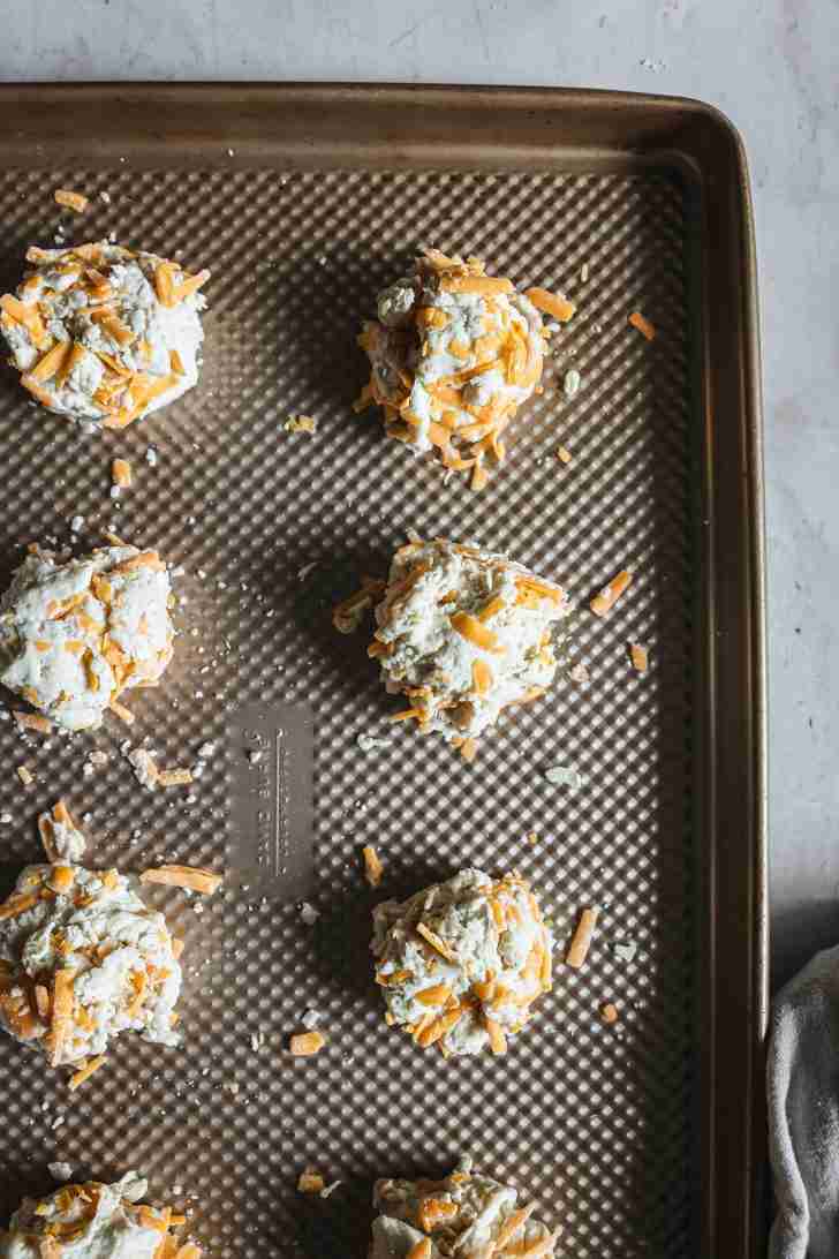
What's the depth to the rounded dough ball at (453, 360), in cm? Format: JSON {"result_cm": 48.7}
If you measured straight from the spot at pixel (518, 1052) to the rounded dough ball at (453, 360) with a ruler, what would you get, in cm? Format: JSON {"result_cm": 20.3}
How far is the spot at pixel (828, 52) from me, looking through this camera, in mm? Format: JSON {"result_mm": 541}
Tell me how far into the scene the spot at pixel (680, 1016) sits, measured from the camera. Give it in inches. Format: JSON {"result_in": 20.4}
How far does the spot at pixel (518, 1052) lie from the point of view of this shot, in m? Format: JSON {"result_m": 0.516}
